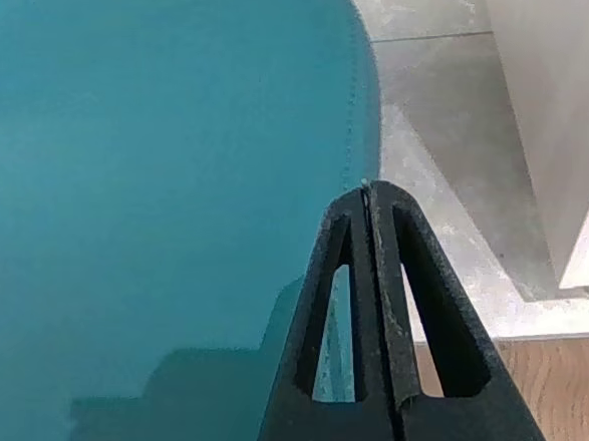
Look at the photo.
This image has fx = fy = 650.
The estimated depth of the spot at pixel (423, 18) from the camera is 119 centimetres.
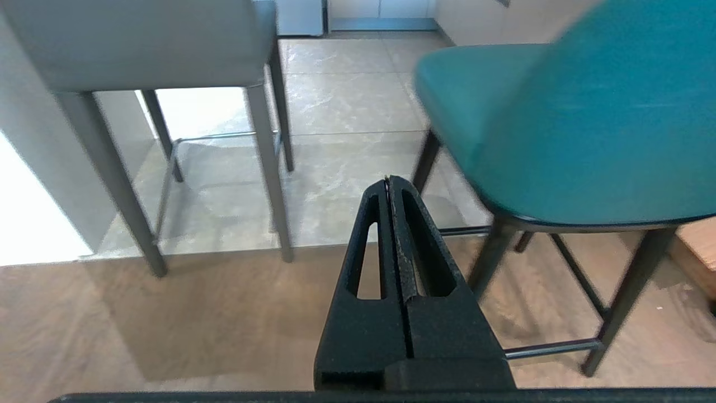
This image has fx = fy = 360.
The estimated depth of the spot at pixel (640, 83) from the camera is 27 centimetres.
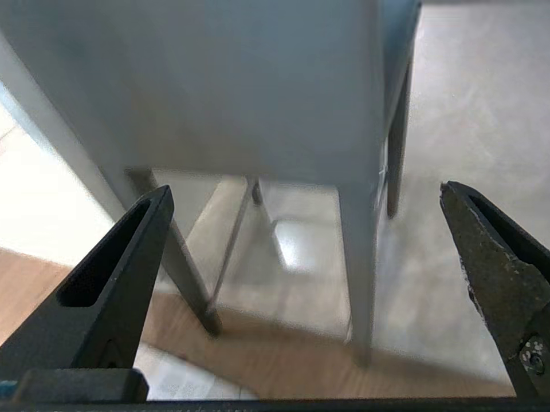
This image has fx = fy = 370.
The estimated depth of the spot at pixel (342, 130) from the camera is 32 centimetres.
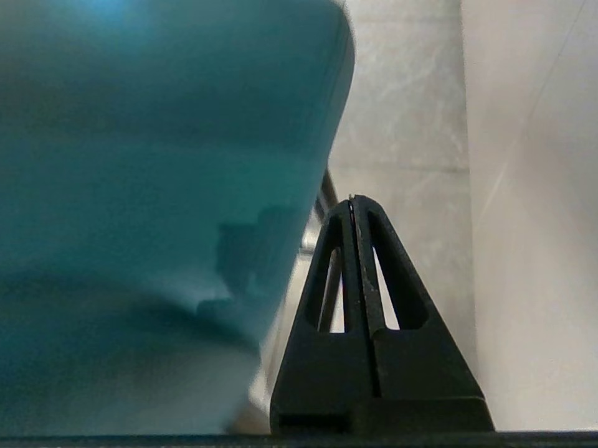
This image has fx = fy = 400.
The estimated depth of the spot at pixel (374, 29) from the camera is 124 centimetres.
